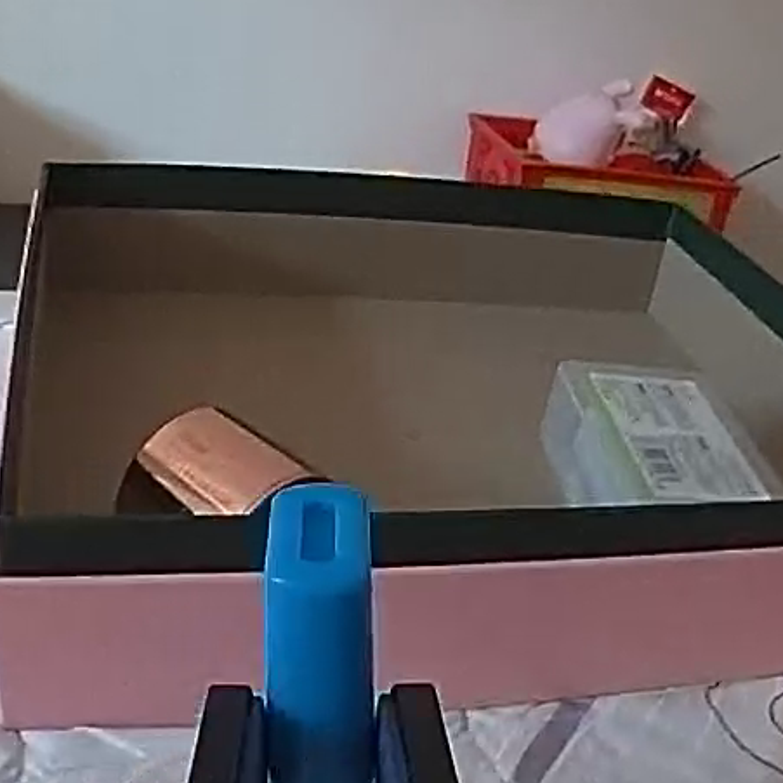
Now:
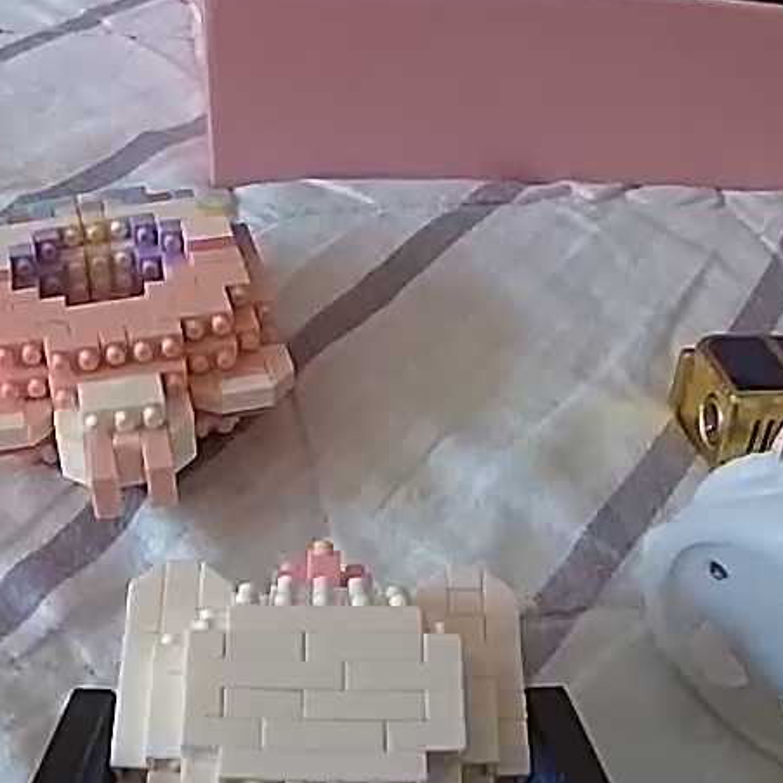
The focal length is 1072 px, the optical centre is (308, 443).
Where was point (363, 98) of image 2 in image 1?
[134, 666]
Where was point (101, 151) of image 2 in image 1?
out of view
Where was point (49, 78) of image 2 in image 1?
out of view
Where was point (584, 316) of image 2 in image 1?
out of view
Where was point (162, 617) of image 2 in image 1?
out of view
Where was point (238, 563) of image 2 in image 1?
out of view
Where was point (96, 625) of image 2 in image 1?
out of view
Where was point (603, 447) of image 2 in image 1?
out of view
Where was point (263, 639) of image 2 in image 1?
out of view
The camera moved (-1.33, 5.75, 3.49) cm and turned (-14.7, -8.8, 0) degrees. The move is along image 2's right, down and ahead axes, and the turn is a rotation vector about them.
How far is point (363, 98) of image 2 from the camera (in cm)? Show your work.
In image 1: (134, 666)
Lens distortion: too large to triangulate
Estimated depth ~ 20.6 cm
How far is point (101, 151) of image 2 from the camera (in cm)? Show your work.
In image 1: out of view, so can't triangulate
Estimated depth ~ 22.3 cm
